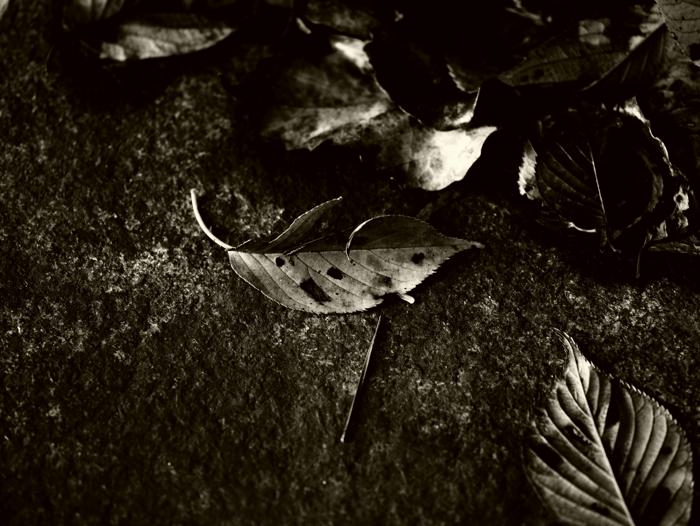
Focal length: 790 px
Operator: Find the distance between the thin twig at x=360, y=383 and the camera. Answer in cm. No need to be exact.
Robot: 24
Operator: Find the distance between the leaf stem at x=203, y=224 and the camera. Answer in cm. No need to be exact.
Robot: 27
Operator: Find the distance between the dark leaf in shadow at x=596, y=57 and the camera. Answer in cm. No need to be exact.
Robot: 27
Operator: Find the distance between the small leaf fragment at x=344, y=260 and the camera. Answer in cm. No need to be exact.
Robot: 25
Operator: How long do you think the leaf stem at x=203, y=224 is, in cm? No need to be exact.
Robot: 2
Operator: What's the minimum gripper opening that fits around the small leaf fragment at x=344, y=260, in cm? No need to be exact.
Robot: 4
